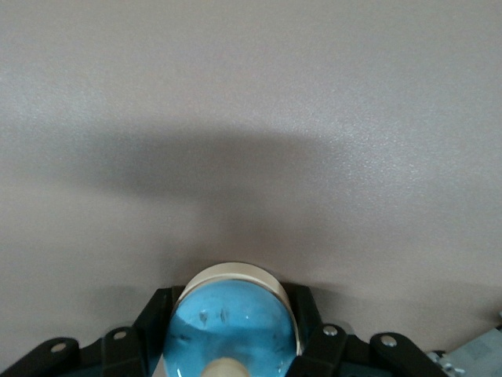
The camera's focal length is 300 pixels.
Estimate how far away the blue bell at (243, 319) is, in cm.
12.6
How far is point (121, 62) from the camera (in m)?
0.143
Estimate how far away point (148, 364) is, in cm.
11.7
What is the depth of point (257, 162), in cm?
14.4
